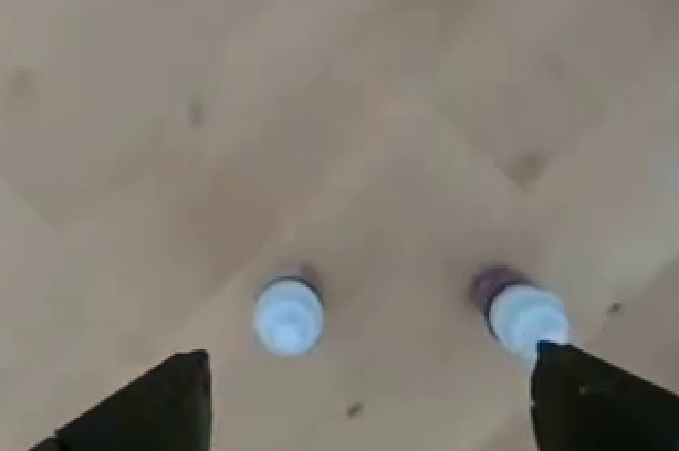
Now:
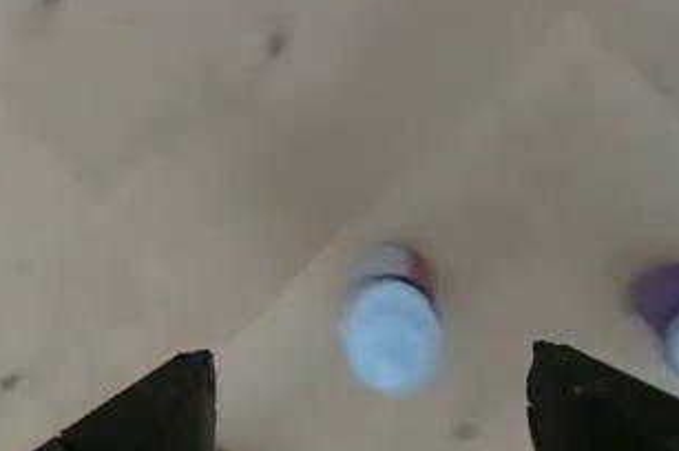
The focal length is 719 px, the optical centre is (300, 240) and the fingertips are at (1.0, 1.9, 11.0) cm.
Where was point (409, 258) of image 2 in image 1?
[303, 273]
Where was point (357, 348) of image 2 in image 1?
[264, 346]
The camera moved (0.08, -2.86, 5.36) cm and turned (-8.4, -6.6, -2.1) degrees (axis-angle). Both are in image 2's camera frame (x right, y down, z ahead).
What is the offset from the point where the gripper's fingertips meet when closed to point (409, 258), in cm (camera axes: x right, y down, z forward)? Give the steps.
In image 1: (303, 273)
Lens distortion: small
Without the rotation = (303, 273) rotated by (8.4, 6.6, 2.1) degrees = (387, 169)
Parallax in y = 169 - 258 = -89 px
Pixels from centre = 169 - 240 = -71 px
Depth = (focal length * move down - pixels from centre * move ahead) / parallax = (719 * (-2.86) - (-71) * 5.36) / (-89) = (-2056.34 - (-380.56)) / (-89) = -1675.78 / (-89) = 18.8 cm
Right of the camera = (x - centre x) * depth / focal length = (409 - 300) * 18.8 / 719 = 2.9 cm
Down from the camera = (y - centre y) * depth / focal length = (258 - 240) * 18.8 / 719 = 0.5 cm
From the fingertips = (right, down, depth) - fingertips = (2.9, 0.5, 18.8) - (1.0, 1.9, 11.0) = (1.9, -1.4, 7.8) cm
Is that point where the fingertips would close? no
